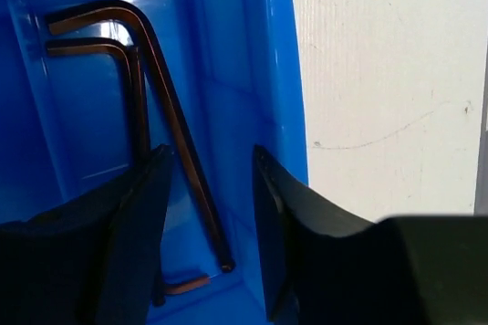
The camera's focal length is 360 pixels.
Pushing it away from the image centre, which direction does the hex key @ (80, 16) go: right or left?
left

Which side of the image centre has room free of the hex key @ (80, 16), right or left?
right

